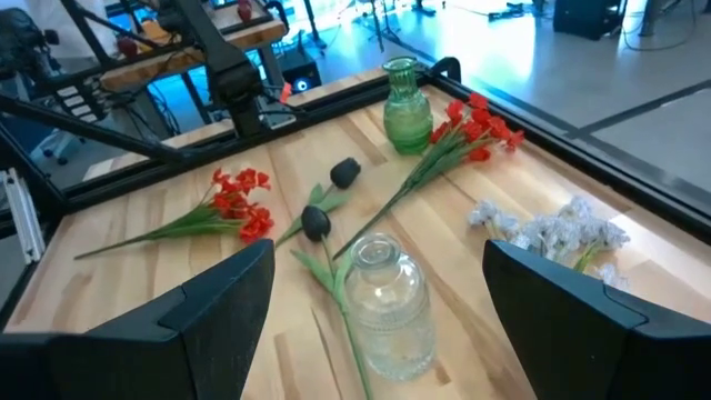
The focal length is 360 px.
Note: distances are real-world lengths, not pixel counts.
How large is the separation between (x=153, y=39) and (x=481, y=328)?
1.93m

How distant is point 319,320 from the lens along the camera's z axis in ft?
1.17

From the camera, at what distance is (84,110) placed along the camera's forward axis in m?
1.64

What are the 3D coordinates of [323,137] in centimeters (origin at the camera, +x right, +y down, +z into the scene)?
(-5.4, -10.8, 65.0)

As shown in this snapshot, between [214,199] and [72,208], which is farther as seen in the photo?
[72,208]

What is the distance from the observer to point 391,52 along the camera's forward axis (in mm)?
3449

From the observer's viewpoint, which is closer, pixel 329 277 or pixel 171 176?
pixel 329 277

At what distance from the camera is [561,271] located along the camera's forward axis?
83 mm

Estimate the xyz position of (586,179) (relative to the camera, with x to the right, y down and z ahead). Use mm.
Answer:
(278, -22, 431)

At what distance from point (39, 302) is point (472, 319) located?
1.749 feet

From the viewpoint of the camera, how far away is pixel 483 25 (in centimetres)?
355.1

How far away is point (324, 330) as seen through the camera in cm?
34.7

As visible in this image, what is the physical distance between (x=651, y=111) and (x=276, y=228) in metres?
2.28

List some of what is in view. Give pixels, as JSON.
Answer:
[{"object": "clear vase", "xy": [384, 299]}]

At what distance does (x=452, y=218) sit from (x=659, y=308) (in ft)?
1.20

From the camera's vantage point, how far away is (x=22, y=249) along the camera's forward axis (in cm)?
54.2

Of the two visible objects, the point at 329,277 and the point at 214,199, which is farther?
the point at 214,199

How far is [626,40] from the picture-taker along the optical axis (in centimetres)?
264.0
